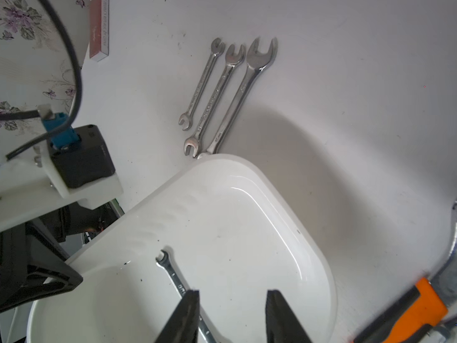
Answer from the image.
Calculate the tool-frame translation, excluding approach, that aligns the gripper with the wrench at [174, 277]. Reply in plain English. To line the gripper up with the wrench at [174, 277] in its own frame, it should move 6.5 cm left and 12.9 cm down.
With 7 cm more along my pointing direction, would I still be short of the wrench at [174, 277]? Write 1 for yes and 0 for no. 1
